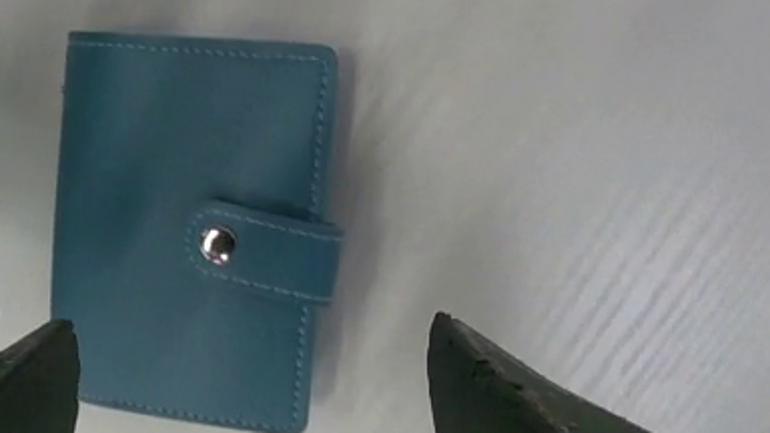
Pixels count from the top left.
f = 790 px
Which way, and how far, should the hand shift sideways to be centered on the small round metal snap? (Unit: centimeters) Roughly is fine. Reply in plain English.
I'd say 1 cm left.
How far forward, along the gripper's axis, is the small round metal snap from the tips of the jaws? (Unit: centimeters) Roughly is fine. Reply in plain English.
About 5 cm along the axis.
